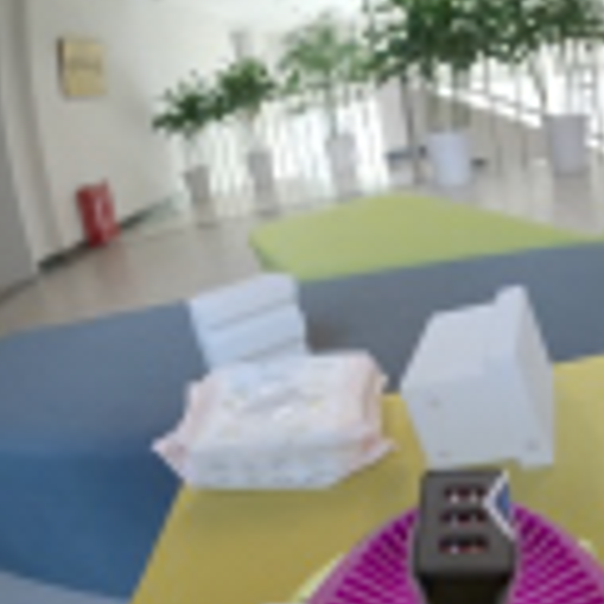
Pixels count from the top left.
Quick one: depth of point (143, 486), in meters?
0.570 m, roughly.
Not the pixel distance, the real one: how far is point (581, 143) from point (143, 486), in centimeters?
About 376.7 cm.
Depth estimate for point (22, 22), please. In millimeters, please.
I'd say 4092 mm.
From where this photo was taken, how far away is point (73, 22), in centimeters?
It's about 477.7 cm away.
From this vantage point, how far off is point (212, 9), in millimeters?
It's about 7114 mm away.
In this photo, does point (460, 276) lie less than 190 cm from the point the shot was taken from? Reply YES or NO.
YES
